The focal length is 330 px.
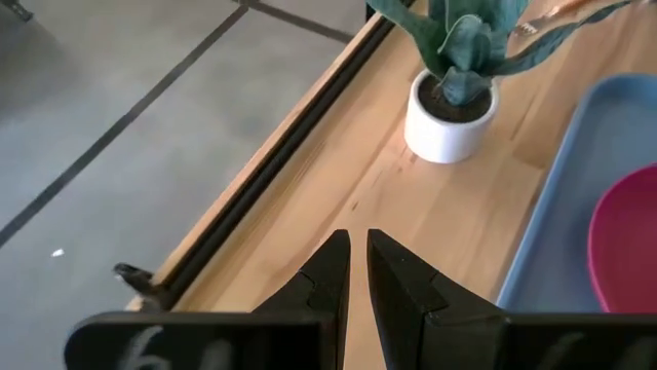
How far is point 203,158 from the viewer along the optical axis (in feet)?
4.906

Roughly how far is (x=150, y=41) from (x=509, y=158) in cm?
211.6

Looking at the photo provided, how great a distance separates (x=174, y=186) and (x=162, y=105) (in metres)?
0.494

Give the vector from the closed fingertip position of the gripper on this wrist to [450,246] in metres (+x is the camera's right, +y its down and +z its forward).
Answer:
(0.121, 0.045, 0.256)

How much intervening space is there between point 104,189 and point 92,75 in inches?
30.72

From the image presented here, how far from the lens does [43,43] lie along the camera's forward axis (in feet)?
6.529

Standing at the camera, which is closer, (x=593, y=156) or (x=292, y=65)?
(x=593, y=156)

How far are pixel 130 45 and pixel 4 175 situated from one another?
3.023 feet

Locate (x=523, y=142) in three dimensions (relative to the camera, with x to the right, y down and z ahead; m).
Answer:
(0.241, -0.057, 0.414)

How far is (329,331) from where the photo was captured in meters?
0.037

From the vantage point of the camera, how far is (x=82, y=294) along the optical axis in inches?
49.77

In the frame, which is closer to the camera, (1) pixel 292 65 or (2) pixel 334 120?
(2) pixel 334 120

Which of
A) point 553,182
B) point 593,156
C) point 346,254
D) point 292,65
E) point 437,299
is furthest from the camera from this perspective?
point 292,65

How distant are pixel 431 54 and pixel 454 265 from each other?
0.704 ft

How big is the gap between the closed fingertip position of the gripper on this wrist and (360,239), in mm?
272

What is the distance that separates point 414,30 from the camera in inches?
11.28

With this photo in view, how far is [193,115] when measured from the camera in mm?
1616

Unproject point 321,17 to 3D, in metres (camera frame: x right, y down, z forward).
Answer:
(-0.051, -0.952, 1.854)

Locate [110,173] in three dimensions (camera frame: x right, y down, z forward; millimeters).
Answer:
(-1010, -68, 1509)

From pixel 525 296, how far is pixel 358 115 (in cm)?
28.9

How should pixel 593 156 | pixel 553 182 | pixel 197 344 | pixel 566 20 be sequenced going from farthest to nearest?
pixel 566 20 > pixel 593 156 > pixel 553 182 > pixel 197 344

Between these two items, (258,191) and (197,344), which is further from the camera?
(258,191)

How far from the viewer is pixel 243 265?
37.6 cm

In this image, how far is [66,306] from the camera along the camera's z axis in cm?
125.0

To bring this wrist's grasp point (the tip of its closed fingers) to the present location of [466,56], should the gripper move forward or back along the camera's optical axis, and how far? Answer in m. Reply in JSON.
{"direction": "forward", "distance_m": 0.150}

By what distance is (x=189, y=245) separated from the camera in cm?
38.1

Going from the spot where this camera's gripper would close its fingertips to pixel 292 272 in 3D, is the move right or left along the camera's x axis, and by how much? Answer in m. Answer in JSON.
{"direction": "left", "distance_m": 0.053}
